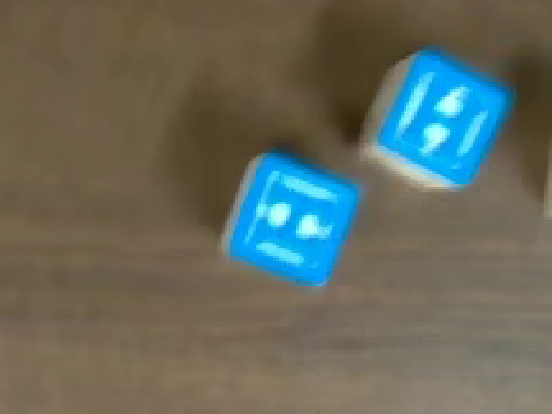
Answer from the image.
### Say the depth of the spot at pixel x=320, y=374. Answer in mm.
270 mm.

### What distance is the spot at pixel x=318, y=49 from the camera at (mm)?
269 mm.

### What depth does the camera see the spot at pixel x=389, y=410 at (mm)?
272 mm.

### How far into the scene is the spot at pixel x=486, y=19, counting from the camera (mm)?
276 mm.

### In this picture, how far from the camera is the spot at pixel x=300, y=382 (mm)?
269 mm.

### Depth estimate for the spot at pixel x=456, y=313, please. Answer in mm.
275 mm.

